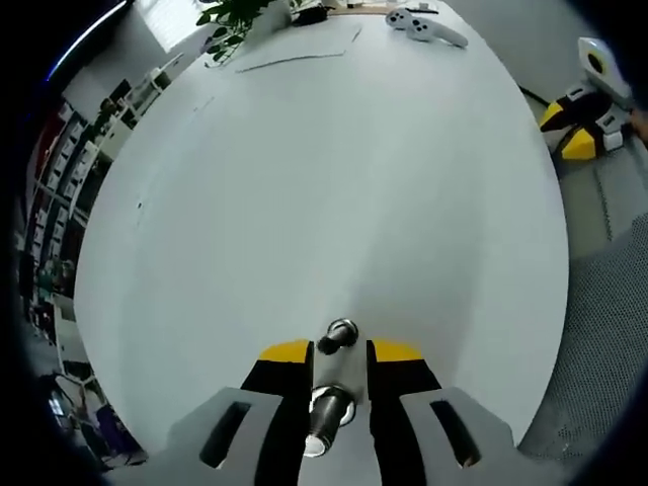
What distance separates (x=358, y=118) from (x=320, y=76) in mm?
131

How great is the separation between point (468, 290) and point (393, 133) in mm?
162

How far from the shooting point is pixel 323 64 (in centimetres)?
25.6

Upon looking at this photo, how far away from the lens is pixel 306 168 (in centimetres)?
19.3

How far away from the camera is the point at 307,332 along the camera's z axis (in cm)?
15.3

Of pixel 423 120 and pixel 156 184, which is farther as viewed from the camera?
pixel 156 184

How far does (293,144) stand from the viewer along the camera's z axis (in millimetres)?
207

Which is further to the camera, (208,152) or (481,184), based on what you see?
(208,152)

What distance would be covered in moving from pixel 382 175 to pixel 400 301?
106mm

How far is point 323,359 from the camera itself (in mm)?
145

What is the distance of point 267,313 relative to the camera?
0.162 metres

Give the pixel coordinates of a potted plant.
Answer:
(233, 15)

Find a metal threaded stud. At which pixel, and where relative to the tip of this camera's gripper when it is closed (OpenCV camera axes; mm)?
(329,405), offset (-1, 50, -17)

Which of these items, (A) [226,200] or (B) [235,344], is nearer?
(B) [235,344]

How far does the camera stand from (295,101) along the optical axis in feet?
0.759

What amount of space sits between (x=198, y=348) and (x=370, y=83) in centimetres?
37.1

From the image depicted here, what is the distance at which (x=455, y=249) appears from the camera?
14.9 cm

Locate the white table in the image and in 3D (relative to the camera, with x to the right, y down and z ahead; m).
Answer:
(334, 182), at (-0.001, -0.056, 0.183)

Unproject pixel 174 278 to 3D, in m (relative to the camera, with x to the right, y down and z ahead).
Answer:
(-0.183, 0.037, 0.191)

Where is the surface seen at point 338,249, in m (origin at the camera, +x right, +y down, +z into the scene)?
(0.003, 0.003, 0.166)
